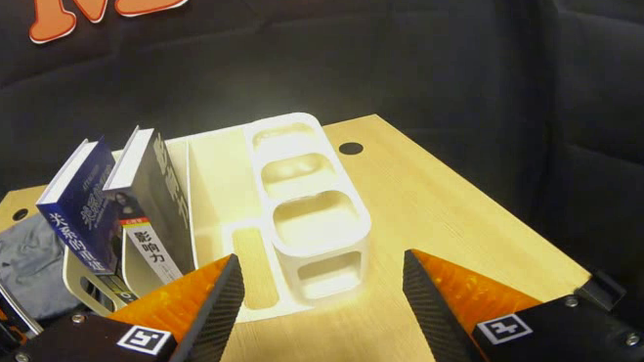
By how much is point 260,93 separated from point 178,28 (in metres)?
0.247

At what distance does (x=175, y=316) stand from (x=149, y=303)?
0.048ft

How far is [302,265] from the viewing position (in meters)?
0.296

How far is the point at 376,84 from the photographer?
2.454ft

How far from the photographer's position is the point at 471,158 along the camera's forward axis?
1.001 m

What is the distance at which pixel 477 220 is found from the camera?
444mm

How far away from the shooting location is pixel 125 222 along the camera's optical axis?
0.881 feet

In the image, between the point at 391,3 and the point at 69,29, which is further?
the point at 391,3

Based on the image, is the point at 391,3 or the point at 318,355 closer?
the point at 318,355

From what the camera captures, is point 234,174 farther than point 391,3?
No

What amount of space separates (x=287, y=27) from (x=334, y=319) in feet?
1.997

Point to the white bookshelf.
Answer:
(308, 228)

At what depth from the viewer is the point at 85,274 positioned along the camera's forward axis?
0.292 m

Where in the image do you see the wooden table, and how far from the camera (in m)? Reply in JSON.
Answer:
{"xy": [366, 354], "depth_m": 0.295}

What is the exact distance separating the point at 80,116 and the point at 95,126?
0.146 feet

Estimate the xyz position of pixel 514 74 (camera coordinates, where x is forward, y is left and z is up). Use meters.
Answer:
(0.701, -0.541, 0.304)

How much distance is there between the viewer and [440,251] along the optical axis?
1.341ft

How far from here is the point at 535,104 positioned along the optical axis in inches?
26.76

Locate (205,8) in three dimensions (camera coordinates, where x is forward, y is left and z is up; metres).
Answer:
(0.493, 0.230, 0.374)
